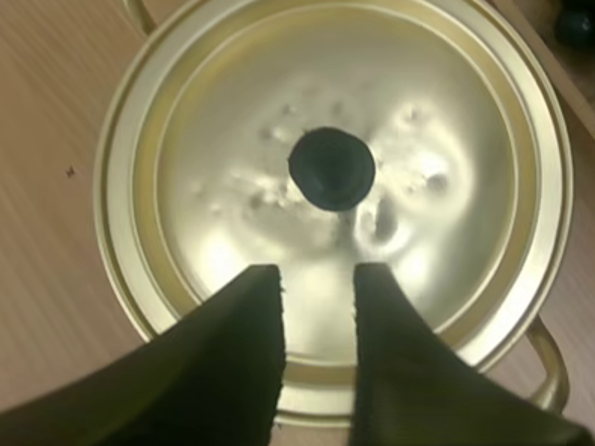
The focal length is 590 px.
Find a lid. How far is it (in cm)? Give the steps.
Location: (335, 113)
Edges: (137, 59), (538, 306)
Size in pixels = √((538 − 137)² + (306 − 59)²) = 471 px
Actual size ≈ 17.1 cm
Depth = focal length × actual size ÷ size in pixels = 590 × 17.1 ÷ 471 = 21.4 cm
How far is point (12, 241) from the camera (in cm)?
28.2
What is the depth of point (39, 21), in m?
0.301
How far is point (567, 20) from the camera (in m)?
0.262
